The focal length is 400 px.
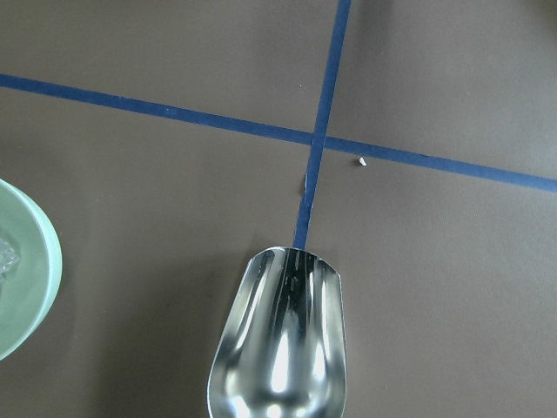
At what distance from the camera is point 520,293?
0.33m

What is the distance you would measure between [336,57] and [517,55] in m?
0.15

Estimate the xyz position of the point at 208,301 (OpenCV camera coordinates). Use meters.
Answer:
(-0.057, 0.076, 0.323)

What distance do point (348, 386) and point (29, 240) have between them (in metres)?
0.28

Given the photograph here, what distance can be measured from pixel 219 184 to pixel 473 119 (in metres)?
0.21

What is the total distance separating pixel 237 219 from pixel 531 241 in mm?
242

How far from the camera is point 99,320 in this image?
0.32 m

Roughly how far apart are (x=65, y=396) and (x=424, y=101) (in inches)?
14.73

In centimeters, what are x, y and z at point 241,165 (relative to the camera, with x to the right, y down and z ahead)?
(-3.1, -3.5, 32.7)

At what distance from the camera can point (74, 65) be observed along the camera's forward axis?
0.33 meters

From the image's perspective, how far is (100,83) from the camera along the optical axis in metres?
0.33

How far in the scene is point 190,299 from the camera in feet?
1.06

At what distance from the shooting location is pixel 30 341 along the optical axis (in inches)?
12.58

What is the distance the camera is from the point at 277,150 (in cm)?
32.8

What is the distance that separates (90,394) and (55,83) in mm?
252

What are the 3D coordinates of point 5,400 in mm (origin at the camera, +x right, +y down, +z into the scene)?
(-217, 153, 317)

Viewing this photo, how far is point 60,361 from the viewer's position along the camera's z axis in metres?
0.32

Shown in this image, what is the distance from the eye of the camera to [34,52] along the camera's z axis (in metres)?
0.33
